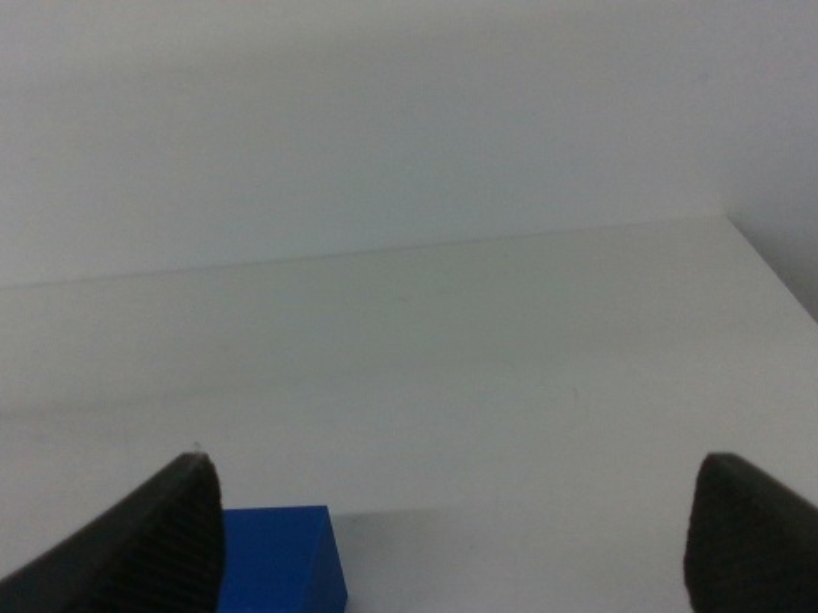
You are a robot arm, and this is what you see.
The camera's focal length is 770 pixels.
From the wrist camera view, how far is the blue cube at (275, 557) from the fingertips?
About 18.3 centimeters.
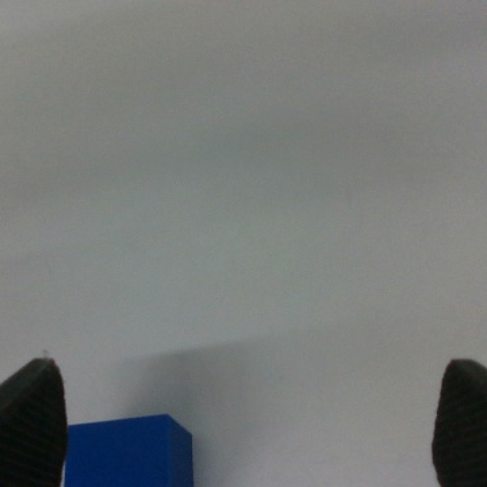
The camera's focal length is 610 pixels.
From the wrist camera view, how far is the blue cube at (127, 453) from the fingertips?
About 18.6 centimeters.
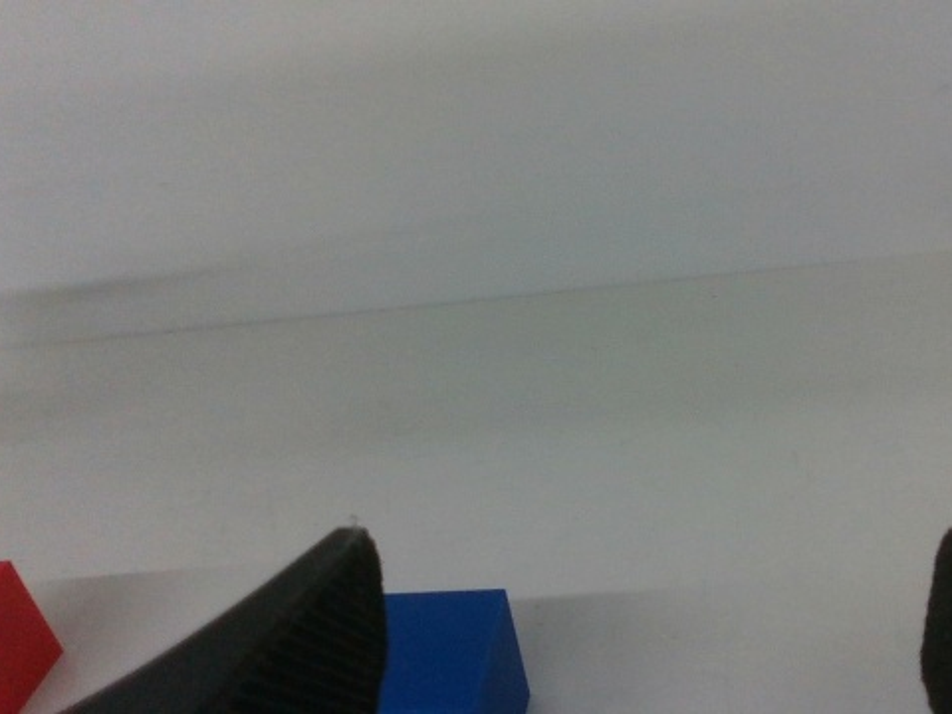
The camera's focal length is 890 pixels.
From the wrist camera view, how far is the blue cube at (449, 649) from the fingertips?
About 18.2 centimeters.
